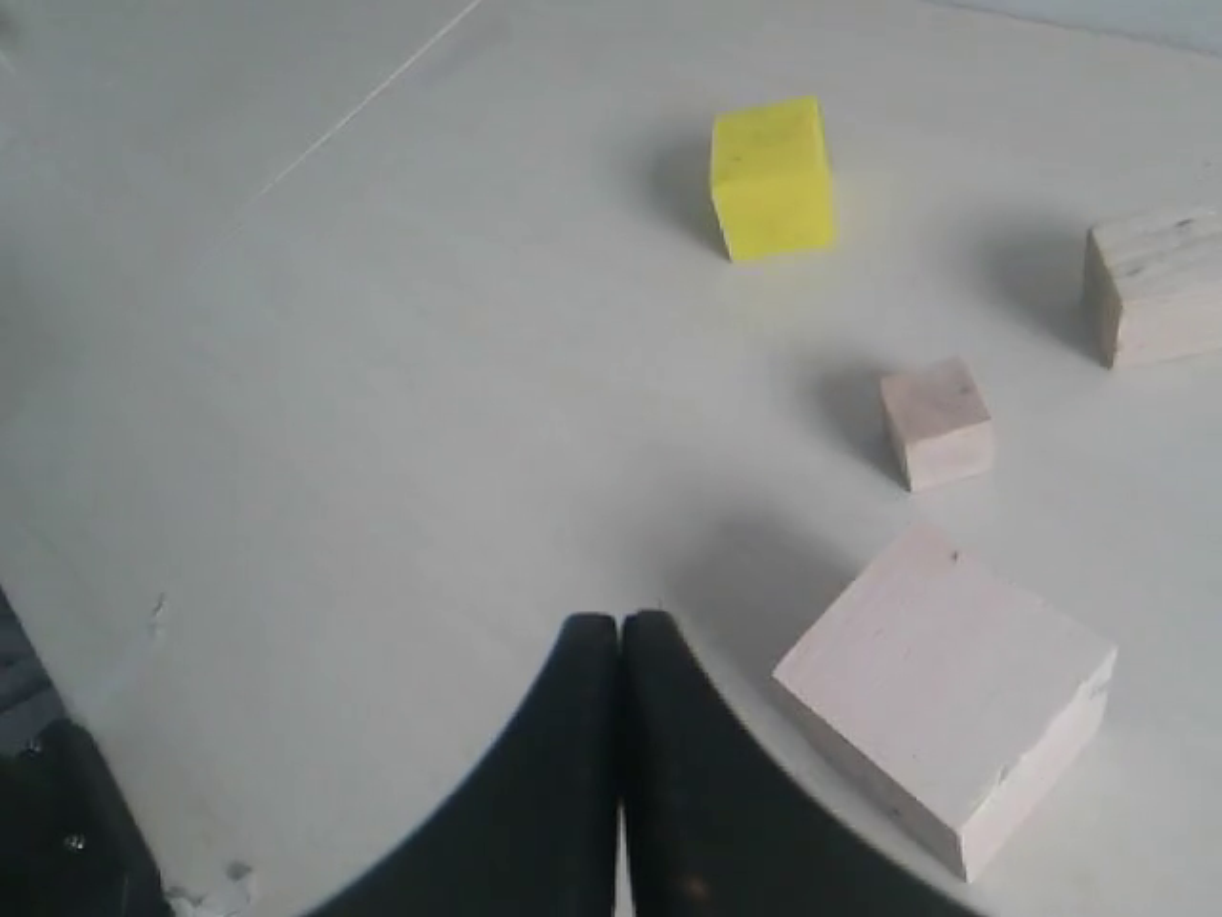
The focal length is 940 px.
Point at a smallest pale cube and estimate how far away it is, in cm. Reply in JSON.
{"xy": [936, 426], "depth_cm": 41.8}
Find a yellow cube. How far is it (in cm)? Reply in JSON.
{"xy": [774, 176], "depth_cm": 52.2}
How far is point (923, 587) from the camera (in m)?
0.337
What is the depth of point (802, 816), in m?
0.074
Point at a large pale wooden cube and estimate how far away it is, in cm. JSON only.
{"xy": [946, 698], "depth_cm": 31.4}
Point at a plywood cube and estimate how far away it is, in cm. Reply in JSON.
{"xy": [1156, 287], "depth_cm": 41.3}
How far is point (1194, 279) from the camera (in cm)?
40.9
